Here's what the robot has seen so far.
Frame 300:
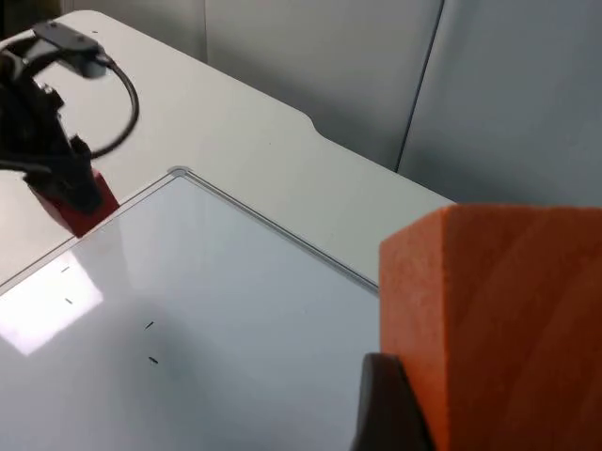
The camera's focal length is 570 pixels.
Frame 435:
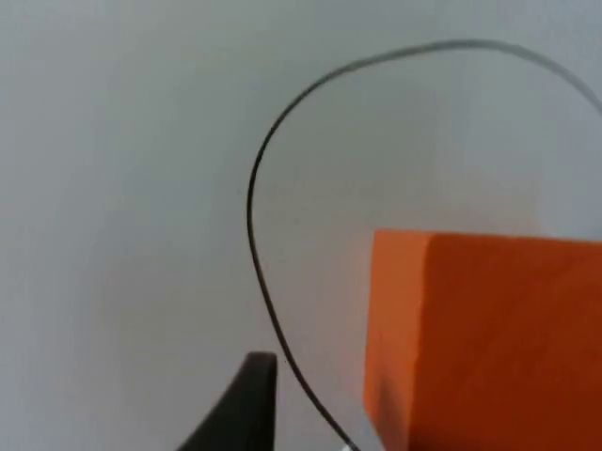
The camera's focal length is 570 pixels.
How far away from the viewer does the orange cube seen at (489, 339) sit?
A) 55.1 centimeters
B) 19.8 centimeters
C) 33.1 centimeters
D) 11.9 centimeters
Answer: D)
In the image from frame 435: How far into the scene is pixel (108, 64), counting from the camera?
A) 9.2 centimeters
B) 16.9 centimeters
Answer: B)
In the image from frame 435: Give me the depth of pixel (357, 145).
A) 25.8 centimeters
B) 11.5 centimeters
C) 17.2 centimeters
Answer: C)
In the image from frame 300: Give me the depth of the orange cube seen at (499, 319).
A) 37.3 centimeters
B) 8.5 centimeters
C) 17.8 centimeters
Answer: B)
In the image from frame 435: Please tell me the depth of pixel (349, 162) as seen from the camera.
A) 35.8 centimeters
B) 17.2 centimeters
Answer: B)
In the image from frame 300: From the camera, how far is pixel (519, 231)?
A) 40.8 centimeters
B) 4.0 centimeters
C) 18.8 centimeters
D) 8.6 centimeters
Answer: D)
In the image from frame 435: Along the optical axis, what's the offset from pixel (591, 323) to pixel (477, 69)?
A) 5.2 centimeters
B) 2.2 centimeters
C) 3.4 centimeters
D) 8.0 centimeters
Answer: A)
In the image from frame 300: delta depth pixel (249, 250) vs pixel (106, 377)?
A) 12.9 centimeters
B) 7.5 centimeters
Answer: A)
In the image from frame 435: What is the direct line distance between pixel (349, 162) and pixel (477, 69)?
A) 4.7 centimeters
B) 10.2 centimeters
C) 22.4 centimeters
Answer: A)
